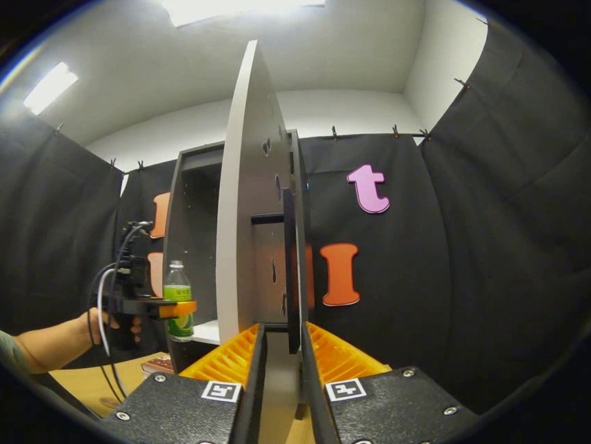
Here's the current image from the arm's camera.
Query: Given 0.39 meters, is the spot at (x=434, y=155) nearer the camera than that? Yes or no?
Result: no
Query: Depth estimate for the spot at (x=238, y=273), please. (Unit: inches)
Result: 5.2
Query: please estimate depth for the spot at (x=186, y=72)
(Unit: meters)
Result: 1.560
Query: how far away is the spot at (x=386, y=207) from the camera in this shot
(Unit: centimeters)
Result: 98.5
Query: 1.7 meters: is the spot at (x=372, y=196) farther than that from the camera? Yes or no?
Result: no
